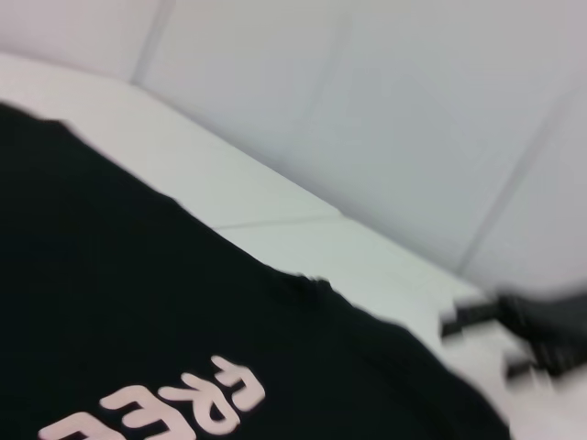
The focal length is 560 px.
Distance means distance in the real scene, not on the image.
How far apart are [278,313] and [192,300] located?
0.263 ft

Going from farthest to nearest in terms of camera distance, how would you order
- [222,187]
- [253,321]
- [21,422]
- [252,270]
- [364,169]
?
[364,169], [222,187], [252,270], [253,321], [21,422]

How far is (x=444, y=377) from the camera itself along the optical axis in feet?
1.639

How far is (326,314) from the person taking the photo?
525 millimetres

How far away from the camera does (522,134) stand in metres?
0.830

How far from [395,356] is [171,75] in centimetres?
78.0

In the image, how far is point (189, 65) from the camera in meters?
1.065

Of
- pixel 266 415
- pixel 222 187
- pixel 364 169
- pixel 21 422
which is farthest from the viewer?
pixel 364 169

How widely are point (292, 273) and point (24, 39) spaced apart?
26.88 inches

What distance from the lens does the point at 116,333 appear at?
376mm

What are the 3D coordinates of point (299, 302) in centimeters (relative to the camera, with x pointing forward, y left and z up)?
(52.6, -1.2, -7.5)

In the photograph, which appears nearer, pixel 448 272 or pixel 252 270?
pixel 252 270

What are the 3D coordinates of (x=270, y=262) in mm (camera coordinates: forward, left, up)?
(606, 18, -43)

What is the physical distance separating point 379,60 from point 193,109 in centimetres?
36.8

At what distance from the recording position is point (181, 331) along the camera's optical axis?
0.407 metres

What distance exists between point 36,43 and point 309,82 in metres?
0.475

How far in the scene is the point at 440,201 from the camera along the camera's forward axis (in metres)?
0.889

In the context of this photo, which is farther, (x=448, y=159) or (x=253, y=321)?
(x=448, y=159)

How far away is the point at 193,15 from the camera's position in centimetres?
105.1

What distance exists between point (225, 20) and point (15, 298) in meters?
0.782

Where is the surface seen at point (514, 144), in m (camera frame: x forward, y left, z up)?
(0.836, -0.337, 0.118)

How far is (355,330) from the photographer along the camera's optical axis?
20.42 inches

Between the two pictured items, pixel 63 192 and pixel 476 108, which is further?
pixel 476 108
